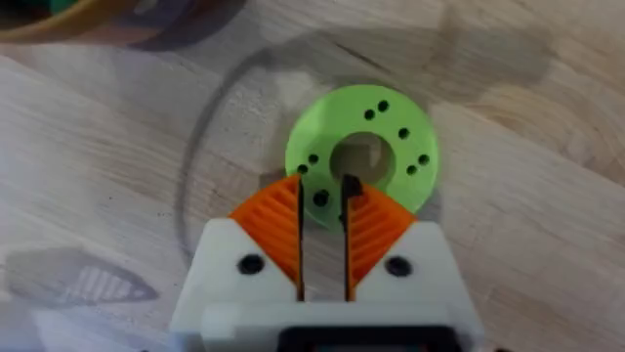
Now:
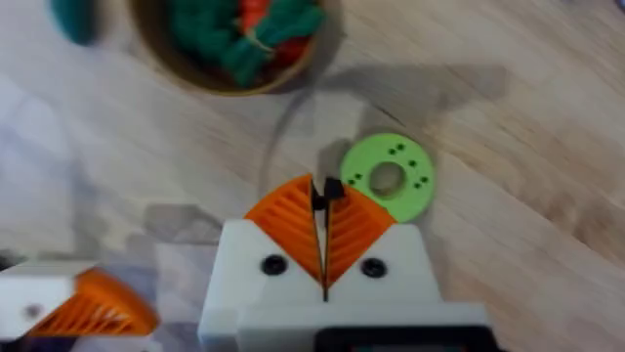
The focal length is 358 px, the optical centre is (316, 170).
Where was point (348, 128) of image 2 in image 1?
[295, 88]
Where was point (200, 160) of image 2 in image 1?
[71, 175]
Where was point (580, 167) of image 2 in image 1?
out of view
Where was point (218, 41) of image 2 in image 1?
out of view
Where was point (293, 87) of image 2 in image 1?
[198, 35]
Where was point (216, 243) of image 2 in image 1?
[124, 299]
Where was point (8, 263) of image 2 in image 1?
out of view
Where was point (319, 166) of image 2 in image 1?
[261, 158]
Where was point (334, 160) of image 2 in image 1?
[283, 146]
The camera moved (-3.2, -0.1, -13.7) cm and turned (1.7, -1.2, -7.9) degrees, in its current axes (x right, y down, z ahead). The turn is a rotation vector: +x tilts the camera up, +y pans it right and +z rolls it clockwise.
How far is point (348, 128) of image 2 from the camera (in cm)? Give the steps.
Same point in image 1: (295, 88)
Lens distortion: small
Corrected for the turn = (295, 88) rotated by (-1.7, 1.2, 7.9) degrees = (313, 98)
Disparity in x = 313 - 348 = -35 px
Pixels from centre = 313 - 316 = -3 px
Depth = (focal length · move right - pixels from centre · move ahead) / disparity = (358 · (-3.2) - (-3) · (-13.7)) / (-35) = (-1145.6 - 41.1) / (-35) = -1186.7 / (-35) = 33.9 cm
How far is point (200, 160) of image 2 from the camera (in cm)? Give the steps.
Same point in image 1: (71, 175)
Lens distortion: small
Corrected for the turn = (71, 175) rotated by (-1.7, 1.2, 7.9) degrees = (83, 153)
Disparity in x = 83 - 200 = -117 px
Pixels from centre = 83 - 316 = -233 px
Depth = (focal length · move right - pixels from centre · move ahead) / disparity = (358 · (-3.2) - (-233) · (-13.7)) / (-117) = (-1145.6 - 3192.1) / (-117) = -4337.7 / (-117) = 37.1 cm
